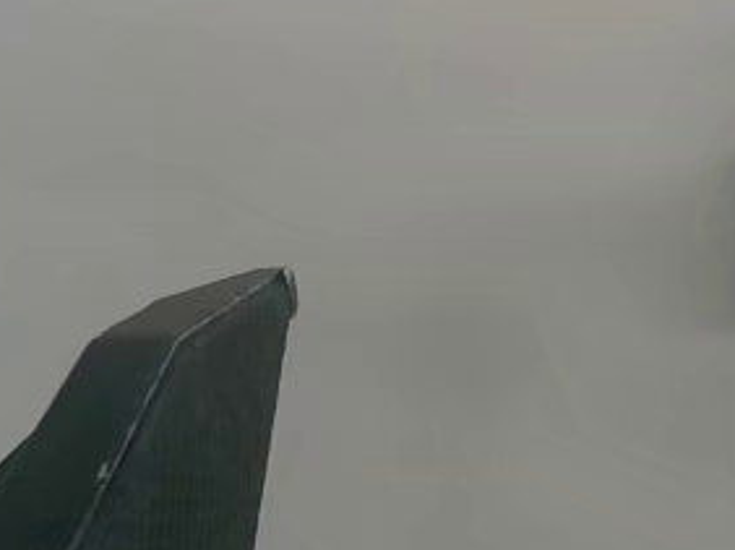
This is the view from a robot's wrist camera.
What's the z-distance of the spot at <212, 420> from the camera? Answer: Approx. 8.1 cm.
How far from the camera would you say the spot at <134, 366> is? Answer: Approx. 7.4 cm.
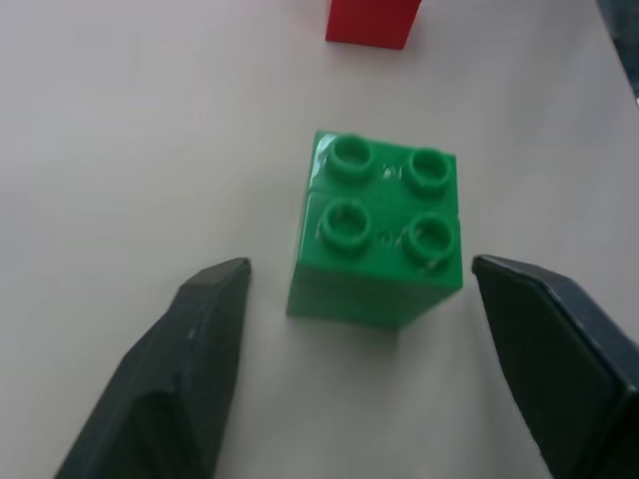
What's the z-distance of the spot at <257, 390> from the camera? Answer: Approx. 9.4 cm.
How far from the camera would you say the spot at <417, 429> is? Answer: Approx. 9.3 cm.
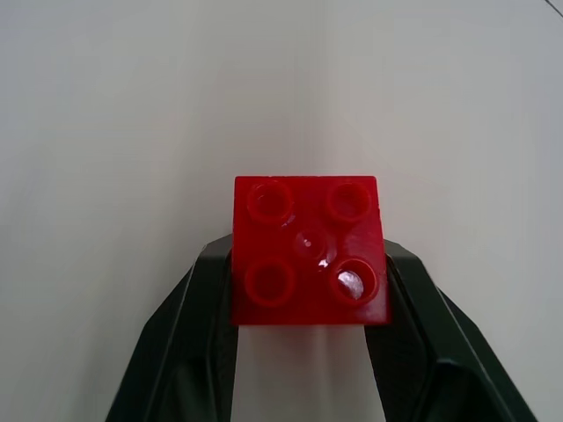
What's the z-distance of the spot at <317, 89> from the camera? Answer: Approx. 14.0 cm.
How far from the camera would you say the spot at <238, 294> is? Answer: Approx. 7.1 cm.
